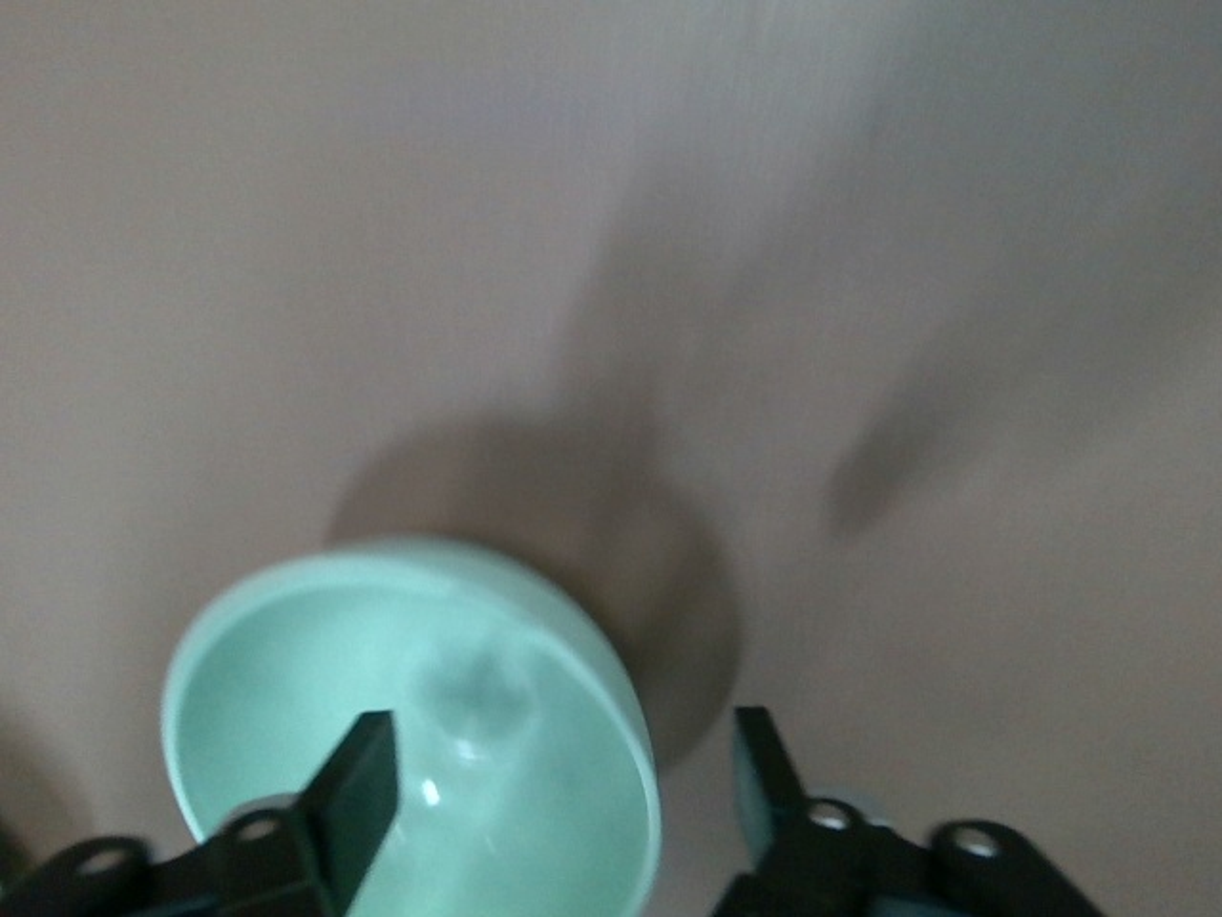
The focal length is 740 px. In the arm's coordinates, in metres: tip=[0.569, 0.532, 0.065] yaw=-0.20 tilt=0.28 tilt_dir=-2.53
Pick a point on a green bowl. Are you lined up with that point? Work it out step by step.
Green bowl: at (527, 782)
Spot straight below the gripper: (586, 680)
Offset right in the image ≈ -0.026 m
Offset up in the image ≈ -0.057 m
Image right, in the arm's axes = (cos(yaw), sin(yaw)) = (cos(-0.20), sin(-0.20)) = (0.980, -0.199)
Image up, in the arm's axes = (-sin(yaw), cos(yaw)) = (0.199, 0.980)
Move = offset right × image right + offset up × image up = -0.026 × (0.980, -0.199) + (-0.057) × (0.199, 0.980) = (-0.037, -0.051) m
New position = tip + move = (0.569, 0.532) + (-0.037, -0.051) = (0.532, 0.481) m
Distance to move = √((-0.037)² + (-0.051)²) = 0.063 m
Lined up (within 0.02 m)? 0.063 ≥ 0.02, so no
